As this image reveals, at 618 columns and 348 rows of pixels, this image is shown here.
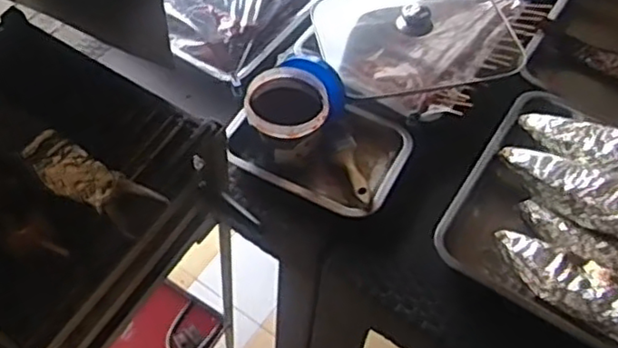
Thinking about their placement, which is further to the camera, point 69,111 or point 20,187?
point 69,111

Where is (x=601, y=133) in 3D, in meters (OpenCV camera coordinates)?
(0.407, -0.061, 0.992)

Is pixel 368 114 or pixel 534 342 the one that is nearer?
pixel 534 342

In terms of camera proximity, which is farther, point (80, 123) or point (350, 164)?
point (350, 164)

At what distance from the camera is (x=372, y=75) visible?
1083 millimetres

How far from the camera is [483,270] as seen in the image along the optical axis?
96.5 centimetres

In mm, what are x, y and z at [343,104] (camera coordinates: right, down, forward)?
(48, -108, 1008)

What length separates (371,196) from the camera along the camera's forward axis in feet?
3.08

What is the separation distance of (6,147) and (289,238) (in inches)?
17.36

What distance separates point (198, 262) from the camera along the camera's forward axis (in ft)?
5.55

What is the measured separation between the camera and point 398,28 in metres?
1.07

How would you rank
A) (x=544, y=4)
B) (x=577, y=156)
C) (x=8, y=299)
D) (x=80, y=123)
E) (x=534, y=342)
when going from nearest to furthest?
(x=8, y=299) → (x=80, y=123) → (x=534, y=342) → (x=577, y=156) → (x=544, y=4)

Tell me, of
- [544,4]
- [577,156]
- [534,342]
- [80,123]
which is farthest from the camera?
[544,4]

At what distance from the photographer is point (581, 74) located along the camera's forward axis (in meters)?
1.18

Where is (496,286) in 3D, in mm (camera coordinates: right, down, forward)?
(237, 144, 896)

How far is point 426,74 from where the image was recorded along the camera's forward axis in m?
1.06

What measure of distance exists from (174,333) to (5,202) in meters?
0.78

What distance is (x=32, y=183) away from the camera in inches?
27.31

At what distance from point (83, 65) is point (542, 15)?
776 mm

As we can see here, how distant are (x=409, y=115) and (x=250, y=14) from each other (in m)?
0.33

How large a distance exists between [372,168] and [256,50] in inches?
11.29

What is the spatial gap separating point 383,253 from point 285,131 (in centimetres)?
21.7

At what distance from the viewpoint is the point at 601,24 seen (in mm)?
1313
